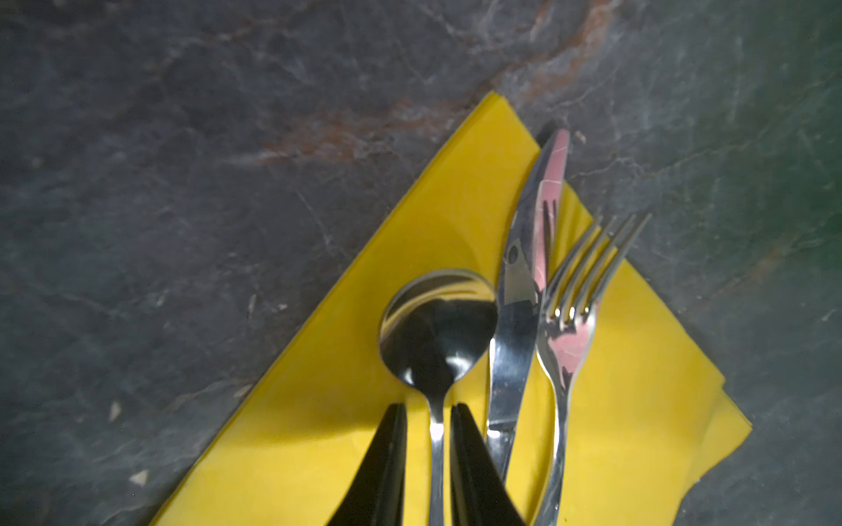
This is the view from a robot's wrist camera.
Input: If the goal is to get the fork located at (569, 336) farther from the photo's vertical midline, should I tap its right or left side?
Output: left
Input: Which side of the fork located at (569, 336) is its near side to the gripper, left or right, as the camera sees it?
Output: left
